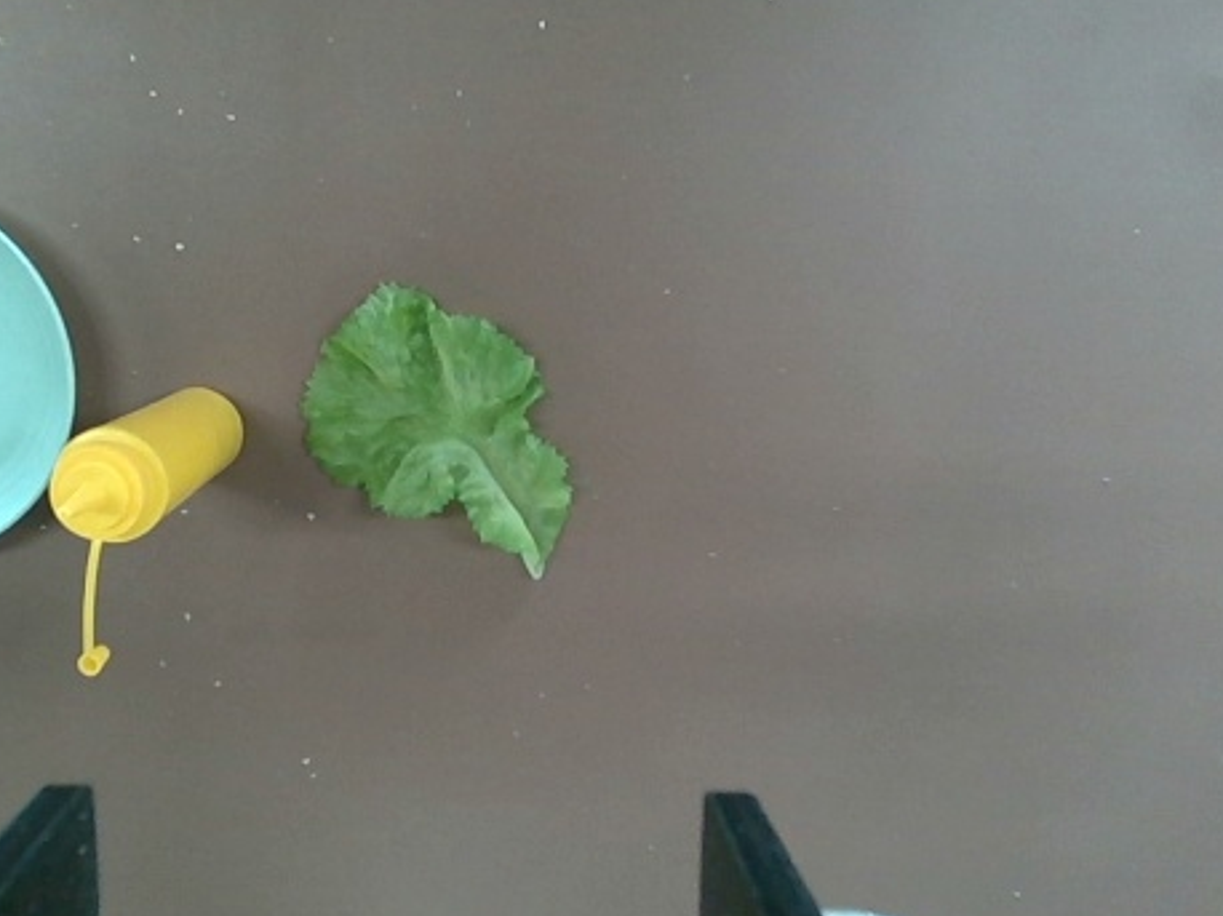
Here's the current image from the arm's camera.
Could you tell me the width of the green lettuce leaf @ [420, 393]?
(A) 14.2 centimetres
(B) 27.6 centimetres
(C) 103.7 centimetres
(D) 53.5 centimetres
A
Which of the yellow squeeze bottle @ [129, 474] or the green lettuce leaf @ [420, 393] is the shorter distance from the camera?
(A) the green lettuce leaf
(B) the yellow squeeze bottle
B
